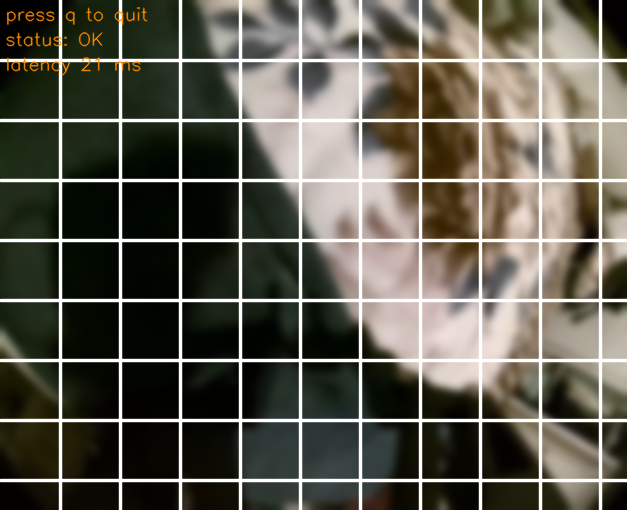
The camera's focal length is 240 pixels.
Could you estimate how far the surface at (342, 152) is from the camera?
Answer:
9.9 centimetres
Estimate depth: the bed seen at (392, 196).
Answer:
11.2 centimetres
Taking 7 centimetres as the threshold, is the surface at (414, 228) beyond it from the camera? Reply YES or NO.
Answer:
YES
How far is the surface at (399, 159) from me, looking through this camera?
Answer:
10.7 centimetres
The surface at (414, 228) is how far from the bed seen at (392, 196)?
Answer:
2.2 centimetres
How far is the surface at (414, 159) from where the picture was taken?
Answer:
11.0 centimetres
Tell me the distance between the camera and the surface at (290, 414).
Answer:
12.1 centimetres
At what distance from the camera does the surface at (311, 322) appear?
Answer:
11.3 centimetres
